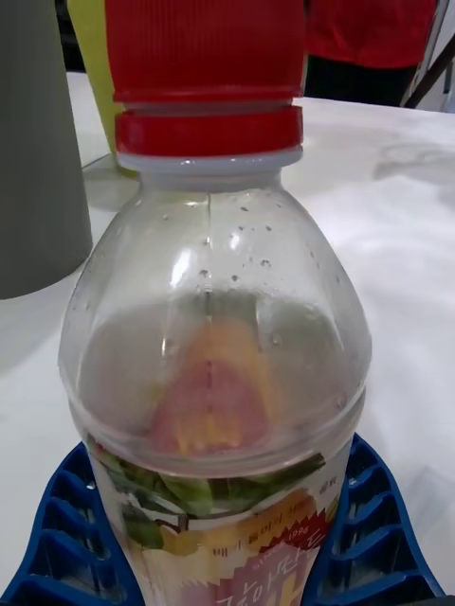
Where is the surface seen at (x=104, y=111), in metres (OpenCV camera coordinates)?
(-0.162, -0.259, 0.494)

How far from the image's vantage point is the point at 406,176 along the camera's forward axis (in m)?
0.539

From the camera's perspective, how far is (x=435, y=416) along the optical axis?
0.800 feet

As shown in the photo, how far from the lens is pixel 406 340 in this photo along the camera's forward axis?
0.969ft

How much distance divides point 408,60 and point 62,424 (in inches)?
49.56

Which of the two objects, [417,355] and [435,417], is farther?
[417,355]

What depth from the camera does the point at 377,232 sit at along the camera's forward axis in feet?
1.383

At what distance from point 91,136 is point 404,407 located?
26.26 inches

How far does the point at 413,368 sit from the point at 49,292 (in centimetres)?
31.5

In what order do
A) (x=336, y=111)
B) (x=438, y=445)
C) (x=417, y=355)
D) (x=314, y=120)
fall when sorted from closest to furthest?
(x=438, y=445), (x=417, y=355), (x=314, y=120), (x=336, y=111)

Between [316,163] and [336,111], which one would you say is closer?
[316,163]

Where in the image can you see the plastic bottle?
(213, 379)

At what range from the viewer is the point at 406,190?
50.3 cm

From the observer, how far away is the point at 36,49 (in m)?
0.258

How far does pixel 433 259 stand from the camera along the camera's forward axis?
0.380 meters

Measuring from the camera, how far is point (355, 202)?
0.477 metres

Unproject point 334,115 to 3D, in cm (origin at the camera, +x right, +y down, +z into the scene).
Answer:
(22.6, -39.6, 77.5)

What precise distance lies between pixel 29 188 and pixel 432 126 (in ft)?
2.471
